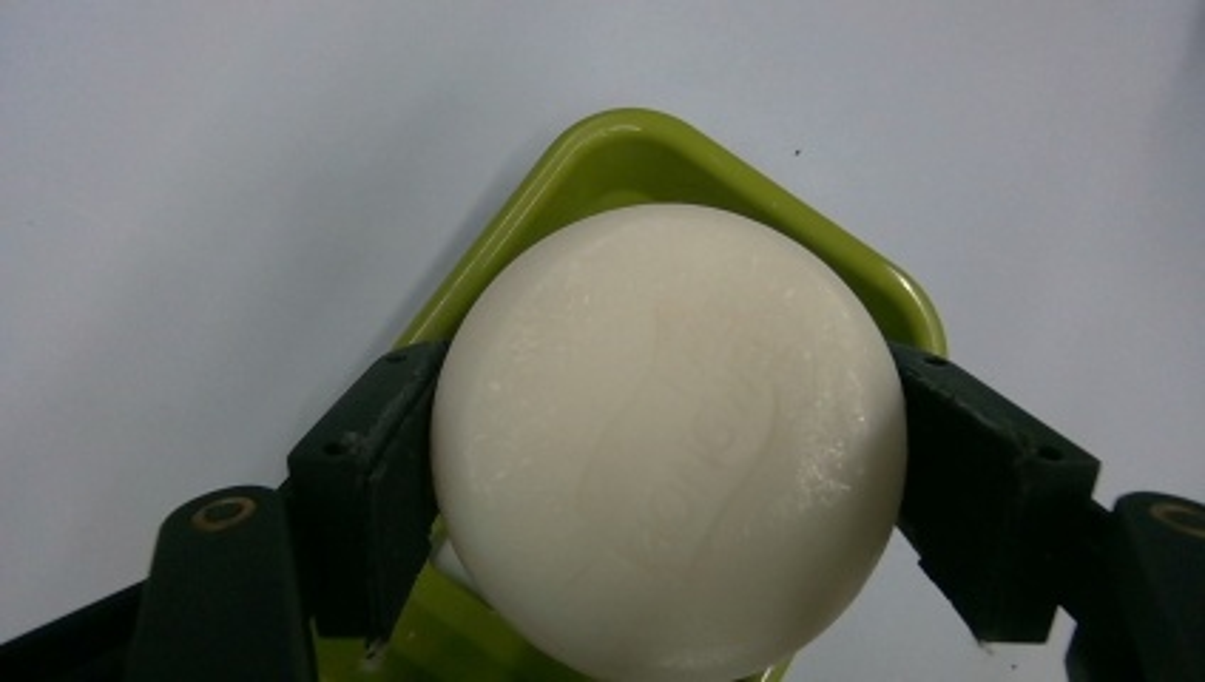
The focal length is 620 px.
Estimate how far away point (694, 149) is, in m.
0.131
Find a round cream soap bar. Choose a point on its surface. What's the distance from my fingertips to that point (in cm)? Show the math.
Where the fingertips would meet: at (655, 382), depth ≈ 11.4 cm
Round cream soap bar: at (666, 421), depth ≈ 7.5 cm
Forward = object depth − fingertip depth = 7.5 − 11.4 = -3.9 cm
Right of the fingertips ≈ -0.2 cm
Down from the fingertips ≈ 0.2 cm
Total distance = √(forward² + right² + down²) = √((-3.9)² + (-0.2)² + 0.2²) = 3.9 cm
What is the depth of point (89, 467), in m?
0.139
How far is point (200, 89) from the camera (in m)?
0.160
